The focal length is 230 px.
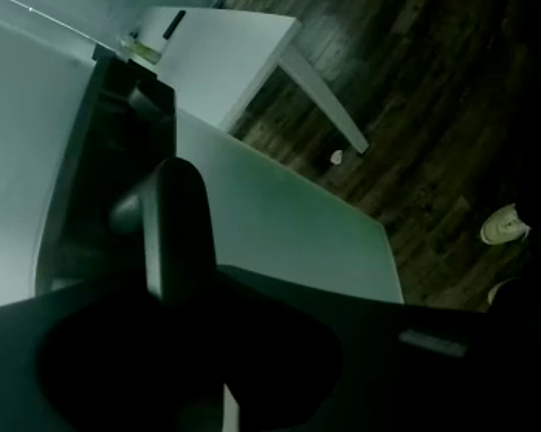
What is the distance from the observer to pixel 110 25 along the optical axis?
141.7 centimetres

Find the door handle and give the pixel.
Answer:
(180, 222)

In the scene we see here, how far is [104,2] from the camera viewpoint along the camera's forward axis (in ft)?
3.985

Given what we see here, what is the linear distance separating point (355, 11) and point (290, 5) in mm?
576

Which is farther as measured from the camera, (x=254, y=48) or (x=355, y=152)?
(x=355, y=152)

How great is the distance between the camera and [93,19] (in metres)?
1.265

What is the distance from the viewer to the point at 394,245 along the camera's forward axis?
94.7cm

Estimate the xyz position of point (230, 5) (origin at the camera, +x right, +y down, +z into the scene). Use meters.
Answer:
(-0.249, -2.143, 1.793)

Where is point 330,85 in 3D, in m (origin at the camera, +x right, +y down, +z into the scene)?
(0.355, -0.653, 1.151)

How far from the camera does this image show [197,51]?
1.926 ft

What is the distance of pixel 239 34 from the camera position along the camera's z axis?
0.476 metres

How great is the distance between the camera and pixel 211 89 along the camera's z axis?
0.513m

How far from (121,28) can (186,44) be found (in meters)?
1.899

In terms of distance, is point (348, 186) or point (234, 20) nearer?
point (234, 20)

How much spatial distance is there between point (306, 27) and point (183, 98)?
120.4 cm

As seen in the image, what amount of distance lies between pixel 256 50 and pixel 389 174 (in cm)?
76.6

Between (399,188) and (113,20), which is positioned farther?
(113,20)

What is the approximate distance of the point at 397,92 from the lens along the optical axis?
0.961 metres
